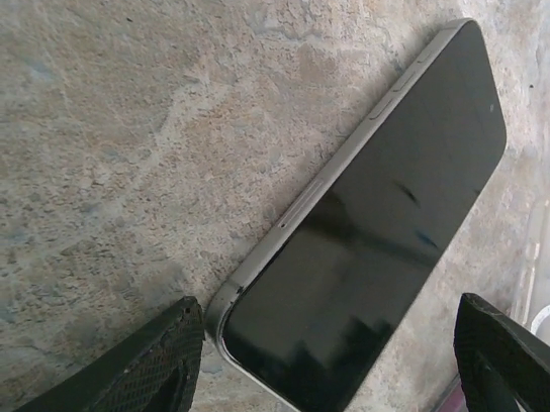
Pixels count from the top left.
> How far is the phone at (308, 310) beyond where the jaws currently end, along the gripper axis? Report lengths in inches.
~0.6in
